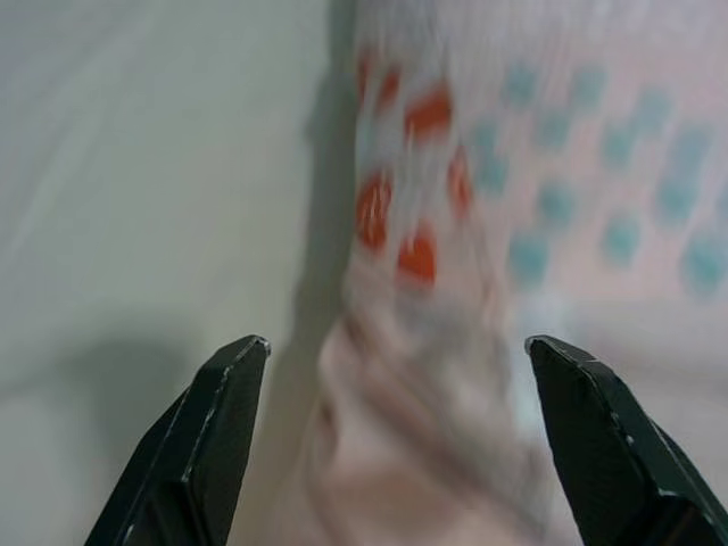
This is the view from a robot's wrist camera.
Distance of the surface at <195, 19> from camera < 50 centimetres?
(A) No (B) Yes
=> B
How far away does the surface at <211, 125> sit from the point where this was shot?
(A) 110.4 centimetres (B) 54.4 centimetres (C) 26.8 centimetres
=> C
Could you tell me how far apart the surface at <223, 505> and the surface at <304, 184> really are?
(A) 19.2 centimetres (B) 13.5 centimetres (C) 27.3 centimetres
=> A
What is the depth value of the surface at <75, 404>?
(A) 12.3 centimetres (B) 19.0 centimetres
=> B
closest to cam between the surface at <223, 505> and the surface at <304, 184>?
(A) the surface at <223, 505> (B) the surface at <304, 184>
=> A
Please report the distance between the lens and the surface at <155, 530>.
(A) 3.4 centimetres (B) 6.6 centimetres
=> B
